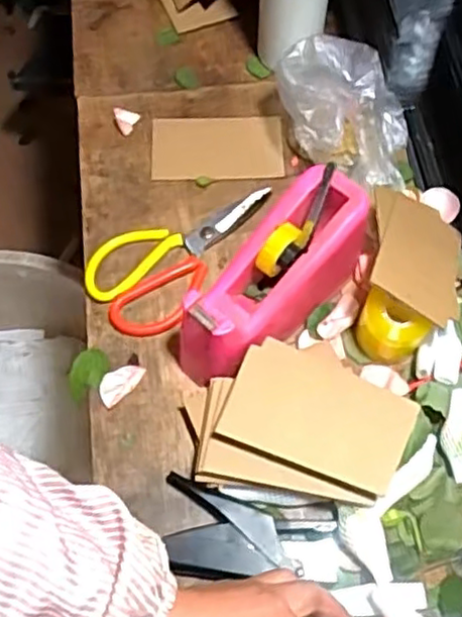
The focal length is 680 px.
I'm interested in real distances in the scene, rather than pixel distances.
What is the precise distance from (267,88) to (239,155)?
105 millimetres

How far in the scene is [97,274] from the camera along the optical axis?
648 millimetres

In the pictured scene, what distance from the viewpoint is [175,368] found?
0.627m

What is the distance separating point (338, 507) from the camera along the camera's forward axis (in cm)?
55.0

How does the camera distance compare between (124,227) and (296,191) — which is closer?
(296,191)

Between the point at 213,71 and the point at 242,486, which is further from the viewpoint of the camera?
the point at 213,71

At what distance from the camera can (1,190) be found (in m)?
1.664

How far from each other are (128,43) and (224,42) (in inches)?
4.33

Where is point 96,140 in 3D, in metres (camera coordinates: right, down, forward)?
(-0.141, -0.177, 0.723)

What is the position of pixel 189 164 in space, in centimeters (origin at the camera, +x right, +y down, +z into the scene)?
(-4.3, -15.0, 70.8)

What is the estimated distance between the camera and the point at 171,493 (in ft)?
1.921

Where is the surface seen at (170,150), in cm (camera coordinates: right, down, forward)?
(-6.2, -16.6, 71.6)

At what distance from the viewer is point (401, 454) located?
0.540 m

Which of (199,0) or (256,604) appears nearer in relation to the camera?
(256,604)

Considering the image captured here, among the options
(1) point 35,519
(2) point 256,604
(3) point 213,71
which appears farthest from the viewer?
(3) point 213,71

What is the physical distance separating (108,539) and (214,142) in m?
0.433

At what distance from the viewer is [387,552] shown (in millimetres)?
549

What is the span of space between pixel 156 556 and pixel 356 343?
10.92 inches

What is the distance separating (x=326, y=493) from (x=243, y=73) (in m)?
0.474

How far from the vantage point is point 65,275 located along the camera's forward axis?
3.802 feet

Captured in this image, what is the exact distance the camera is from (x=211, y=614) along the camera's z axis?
17.14 inches

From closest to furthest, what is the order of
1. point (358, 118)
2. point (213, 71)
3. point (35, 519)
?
point (35, 519)
point (358, 118)
point (213, 71)

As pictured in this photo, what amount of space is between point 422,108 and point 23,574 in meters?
0.590
